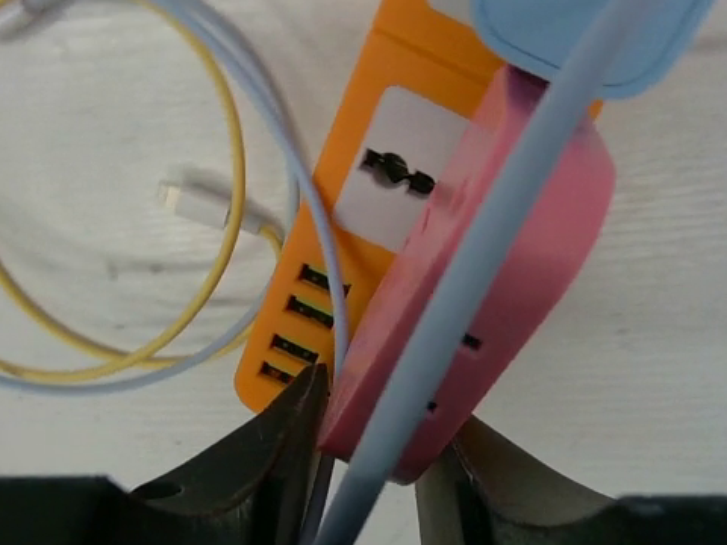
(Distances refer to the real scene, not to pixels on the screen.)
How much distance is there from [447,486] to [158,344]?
13.2 cm

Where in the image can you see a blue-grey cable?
(482, 232)

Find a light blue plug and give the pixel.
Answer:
(588, 5)

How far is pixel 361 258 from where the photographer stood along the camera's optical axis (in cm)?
13.9

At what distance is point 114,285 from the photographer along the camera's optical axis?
0.629ft

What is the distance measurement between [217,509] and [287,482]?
32 millimetres

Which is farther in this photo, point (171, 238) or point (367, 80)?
point (171, 238)

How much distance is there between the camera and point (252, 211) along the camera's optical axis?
174 millimetres

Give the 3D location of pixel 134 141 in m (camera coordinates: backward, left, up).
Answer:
(-0.172, 0.065, 0.037)

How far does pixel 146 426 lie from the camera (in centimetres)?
21.3

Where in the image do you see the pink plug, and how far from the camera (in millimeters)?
(536,258), 69 millimeters

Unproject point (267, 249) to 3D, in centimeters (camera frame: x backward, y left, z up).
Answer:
(-17.7, 2.8, 0.7)

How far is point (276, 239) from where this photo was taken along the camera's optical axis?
0.17 metres

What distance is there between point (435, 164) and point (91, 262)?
0.397 feet

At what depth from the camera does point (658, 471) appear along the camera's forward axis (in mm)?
182

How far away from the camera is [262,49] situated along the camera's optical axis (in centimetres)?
15.6

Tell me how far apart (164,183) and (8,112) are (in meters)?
0.05

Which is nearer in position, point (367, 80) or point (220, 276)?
point (367, 80)

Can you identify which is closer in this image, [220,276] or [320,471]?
[320,471]

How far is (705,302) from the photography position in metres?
0.16

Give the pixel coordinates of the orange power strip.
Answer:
(383, 88)
